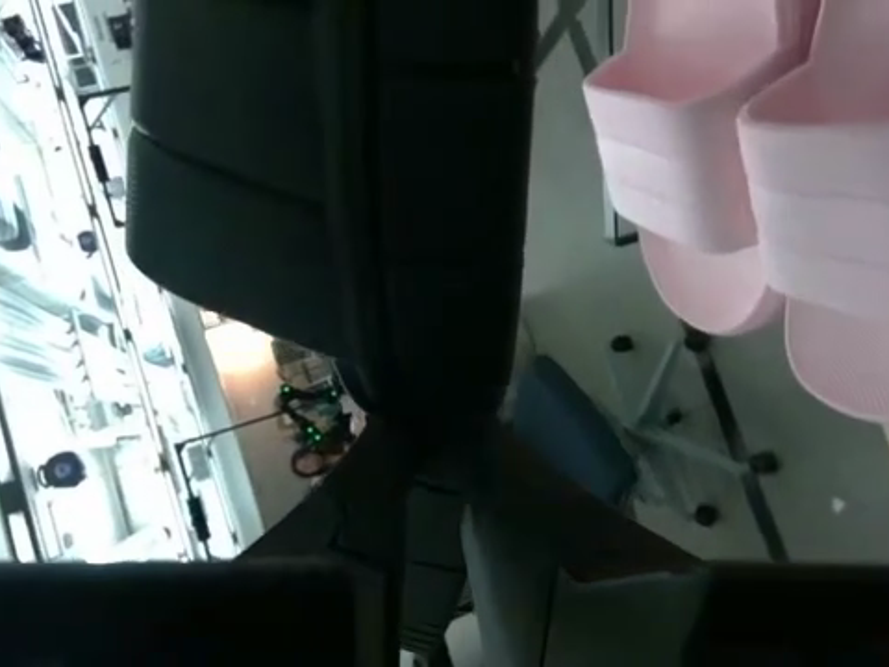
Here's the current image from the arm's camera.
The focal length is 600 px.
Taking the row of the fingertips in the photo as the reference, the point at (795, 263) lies above it.
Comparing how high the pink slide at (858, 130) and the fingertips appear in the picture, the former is higher.
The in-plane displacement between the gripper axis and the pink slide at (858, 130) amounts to 12.2 cm right and 5.3 cm up.
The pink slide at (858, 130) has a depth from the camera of 16.7 cm.
